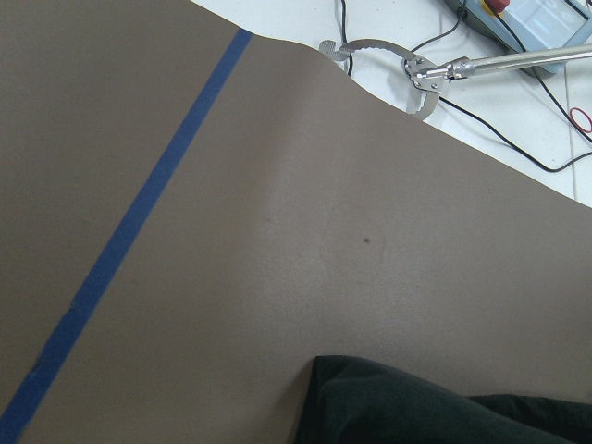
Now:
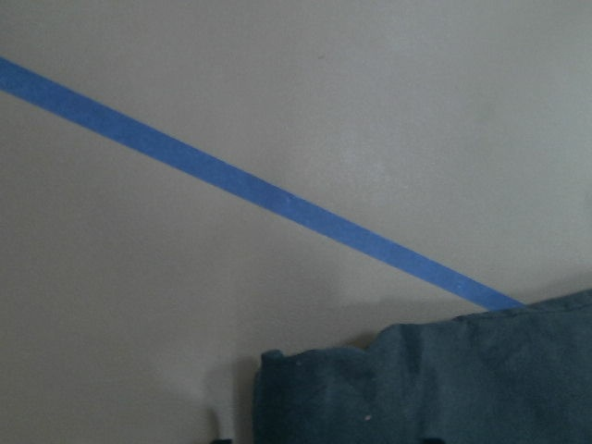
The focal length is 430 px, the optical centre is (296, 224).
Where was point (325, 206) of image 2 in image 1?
out of view
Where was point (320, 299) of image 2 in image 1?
out of view
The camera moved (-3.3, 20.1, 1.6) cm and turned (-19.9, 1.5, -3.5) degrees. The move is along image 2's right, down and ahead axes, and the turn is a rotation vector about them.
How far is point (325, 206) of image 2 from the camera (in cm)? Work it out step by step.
Match in image 1: out of view, so can't triangulate
Estimated depth: about 17.8 cm
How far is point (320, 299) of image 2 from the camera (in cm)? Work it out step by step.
Match in image 1: out of view, so can't triangulate
Estimated depth: about 17.2 cm
